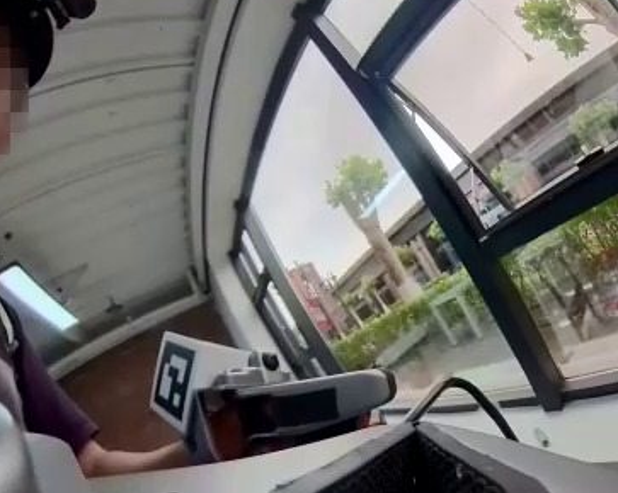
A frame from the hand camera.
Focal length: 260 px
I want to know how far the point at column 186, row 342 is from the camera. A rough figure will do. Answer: ~7 inches
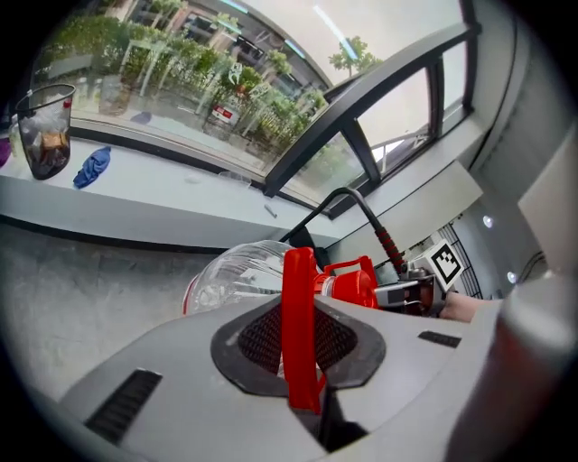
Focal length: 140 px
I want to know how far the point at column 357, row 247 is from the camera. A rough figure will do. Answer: ~52 inches
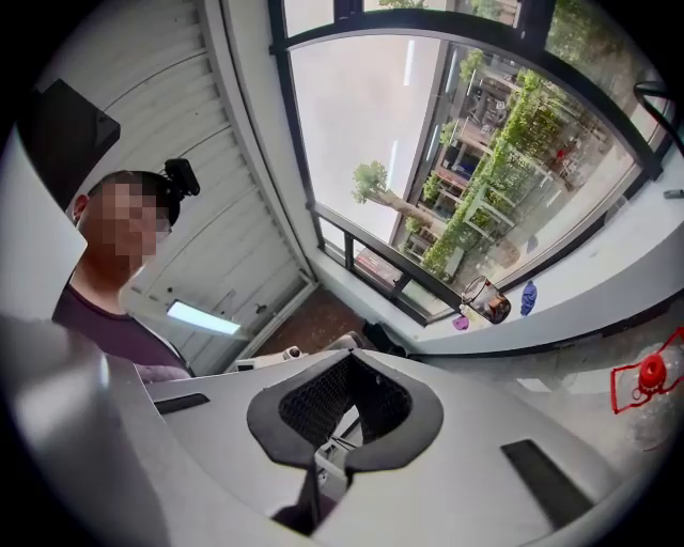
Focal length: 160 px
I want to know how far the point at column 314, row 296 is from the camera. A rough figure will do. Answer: ~132 inches
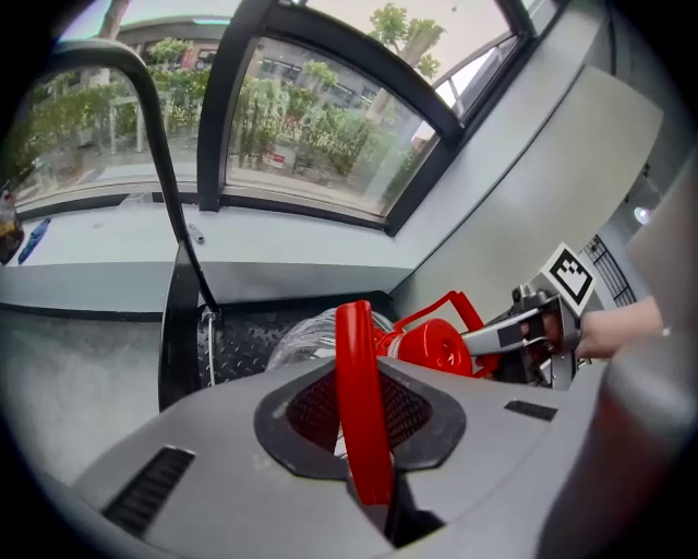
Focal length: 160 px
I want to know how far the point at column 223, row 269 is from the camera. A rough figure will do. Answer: ~16 inches
